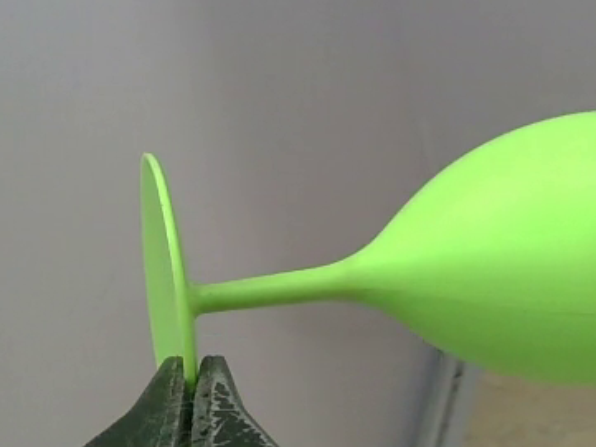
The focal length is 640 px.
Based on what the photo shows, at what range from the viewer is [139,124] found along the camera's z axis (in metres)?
0.342

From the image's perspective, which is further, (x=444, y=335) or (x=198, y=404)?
(x=444, y=335)

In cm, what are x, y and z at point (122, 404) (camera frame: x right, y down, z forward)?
(-9.2, 9.6, 32.7)

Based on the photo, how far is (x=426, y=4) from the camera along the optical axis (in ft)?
2.040

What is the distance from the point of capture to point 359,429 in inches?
23.85

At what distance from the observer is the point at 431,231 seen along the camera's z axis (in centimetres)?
16.4

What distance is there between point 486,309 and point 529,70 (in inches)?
21.12

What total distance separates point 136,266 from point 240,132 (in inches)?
4.86

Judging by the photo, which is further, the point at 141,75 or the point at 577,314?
the point at 141,75

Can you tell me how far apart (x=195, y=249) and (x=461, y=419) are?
42.2cm

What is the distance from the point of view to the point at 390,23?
0.629 m

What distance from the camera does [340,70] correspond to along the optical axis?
542mm

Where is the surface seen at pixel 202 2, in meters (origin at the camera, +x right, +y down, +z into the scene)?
(-0.057, -0.130, 0.383)

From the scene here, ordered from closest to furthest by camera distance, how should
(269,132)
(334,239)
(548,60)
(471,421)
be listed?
(269,132) < (334,239) < (548,60) < (471,421)

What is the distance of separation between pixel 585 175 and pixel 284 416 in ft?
1.196

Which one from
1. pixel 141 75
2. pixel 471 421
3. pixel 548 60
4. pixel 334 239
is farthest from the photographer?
pixel 471 421

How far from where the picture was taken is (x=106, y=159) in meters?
0.323

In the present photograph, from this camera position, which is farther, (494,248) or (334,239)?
(334,239)

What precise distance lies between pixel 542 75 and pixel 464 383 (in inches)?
12.79

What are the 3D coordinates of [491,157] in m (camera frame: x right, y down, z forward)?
(0.050, -0.017, 0.176)

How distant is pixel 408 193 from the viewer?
697 millimetres

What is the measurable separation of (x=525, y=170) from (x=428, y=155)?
0.594 meters

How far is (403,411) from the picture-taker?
0.707 metres
